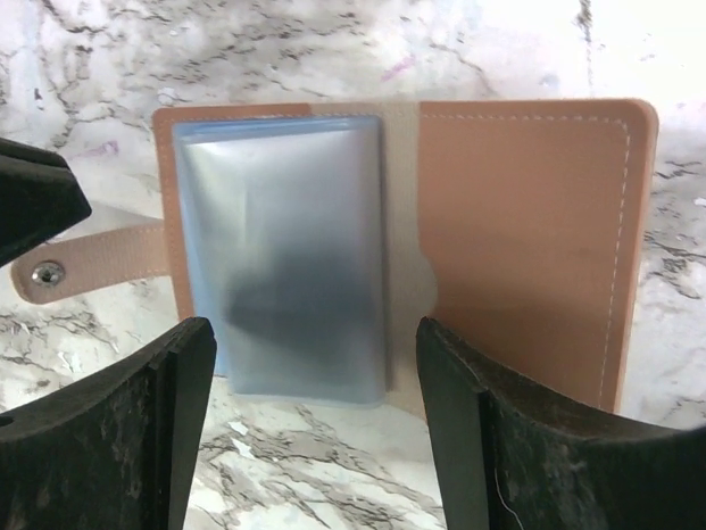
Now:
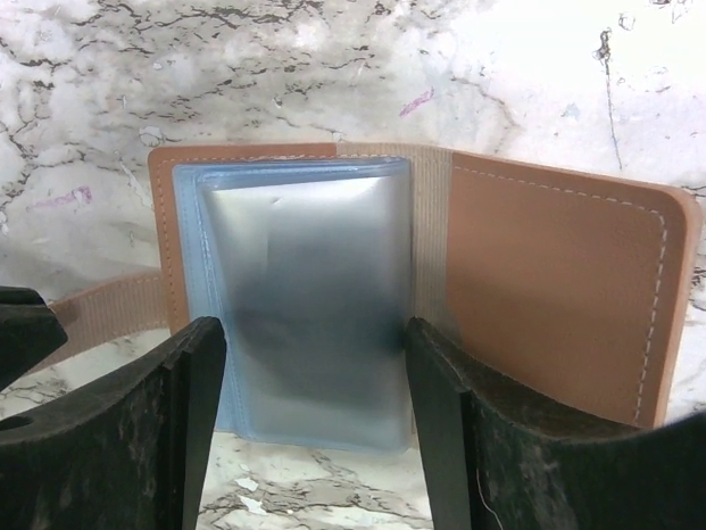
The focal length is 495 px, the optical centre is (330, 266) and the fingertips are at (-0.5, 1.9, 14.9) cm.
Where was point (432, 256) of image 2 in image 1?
[403, 208]
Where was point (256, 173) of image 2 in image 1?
[234, 130]
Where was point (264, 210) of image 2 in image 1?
[241, 165]
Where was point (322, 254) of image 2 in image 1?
[296, 207]
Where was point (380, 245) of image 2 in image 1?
[349, 201]
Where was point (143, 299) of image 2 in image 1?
[150, 247]
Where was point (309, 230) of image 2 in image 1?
[283, 183]
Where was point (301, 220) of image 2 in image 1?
[275, 173]
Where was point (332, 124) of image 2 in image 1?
[320, 88]
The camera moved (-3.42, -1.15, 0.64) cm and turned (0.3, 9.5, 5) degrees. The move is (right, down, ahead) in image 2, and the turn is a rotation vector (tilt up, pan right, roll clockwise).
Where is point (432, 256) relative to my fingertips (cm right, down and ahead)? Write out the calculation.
Match in image 1: (403, 208)
Lens distortion: small
Corrected for the turn = (403, 208) rotated by (-0.3, -9.5, -5) degrees = (315, 209)
Disparity in x = 315 − 432 = -117 px
Pixels from centre = 315 − 330 = -15 px
Depth = (focal length × move right − pixels from centre × move ahead) / disparity = (495 × (-3.42) − (-15) × 0.64) / (-117) = (-1692.9 − (-9.6)) / (-117) = -1683.3 / (-117) = 14.4 cm
Right of the camera = (x − centre x) × depth / focal length = (432 − 330) × 14.4 / 495 = 3.0 cm
Down from the camera = (y − centre y) × depth / focal length = (256 − 266) × 14.4 / 495 = -0.3 cm
Offset = (right, down, depth) − fingertips = (3.0, -0.3, 14.4) − (-0.5, 1.9, 14.9) = (3.5, -2.2, -0.5) cm
Would the fingertips close on that exact spot? maybe
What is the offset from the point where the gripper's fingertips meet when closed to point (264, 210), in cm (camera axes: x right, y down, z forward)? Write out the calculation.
Match in image 1: (241, 165)
Lens distortion: small
Corrected for the turn = (241, 165) rotated by (-0.3, -9.5, -5) degrees = (144, 175)
Disparity in x = 144 − 264 = -120 px
Pixels from centre = 144 − 330 = -186 px
Depth = (focal length × move right − pixels from centre × move ahead) / disparity = (495 × (-3.42) − (-186) × 0.64) / (-120) = (-1692.9 − (-119.04)) / (-120) = -1573.86 / (-120) = 13.1 cm
Right of the camera = (x − centre x) × depth / focal length = (264 − 330) × 13.1 / 495 = -1.7 cm
Down from the camera = (y − centre y) × depth / focal length = (210 − 266) × 13.1 / 495 = -1.5 cm
Offset = (right, down, depth) − fingertips = (-1.7, -1.5, 13.1) − (-0.5, 1.9, 14.9) = (-1.2, -3.4, -1.8) cm
Would the fingertips close on that exact spot? no
